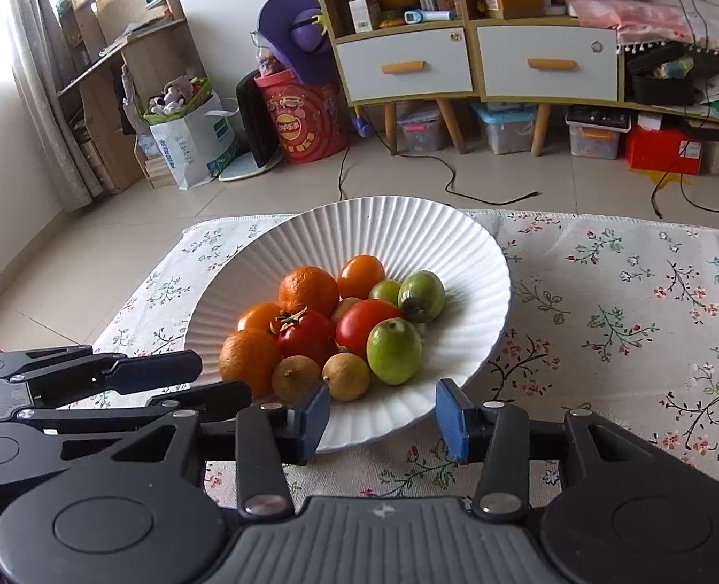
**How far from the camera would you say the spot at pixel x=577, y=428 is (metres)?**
0.08 m

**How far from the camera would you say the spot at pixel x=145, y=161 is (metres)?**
1.57 m

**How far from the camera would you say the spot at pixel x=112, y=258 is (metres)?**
1.27 m

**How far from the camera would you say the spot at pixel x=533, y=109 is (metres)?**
0.94 m

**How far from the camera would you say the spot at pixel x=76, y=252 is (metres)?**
1.45 m

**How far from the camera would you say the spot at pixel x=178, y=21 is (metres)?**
1.25 m

